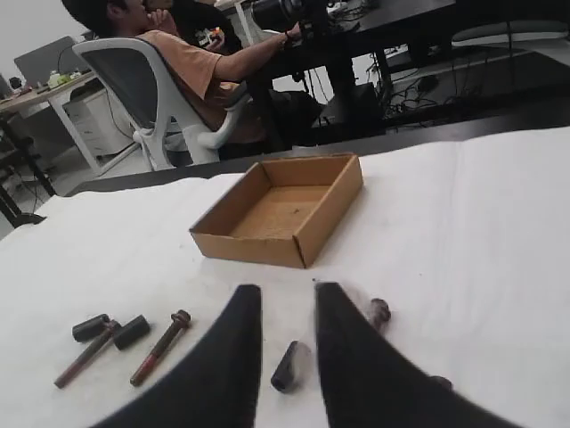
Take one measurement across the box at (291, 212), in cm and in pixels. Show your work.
Real span: about 17.2 cm
Edges: (199, 219), (346, 209)
Span in the image = sqrt((346 - 199)^2 + (219 - 209)^2) = 147 px
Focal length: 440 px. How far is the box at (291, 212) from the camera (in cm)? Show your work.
Distance = focal length * real span / span in the image = 440 * 17.2 / 147 = 51.5 cm
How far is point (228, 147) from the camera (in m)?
1.717
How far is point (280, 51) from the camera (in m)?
1.420
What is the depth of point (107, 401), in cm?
35.7
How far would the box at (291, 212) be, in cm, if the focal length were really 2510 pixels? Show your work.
Distance = focal length * real span / span in the image = 2510 * 17.2 / 147 = 293.7 cm
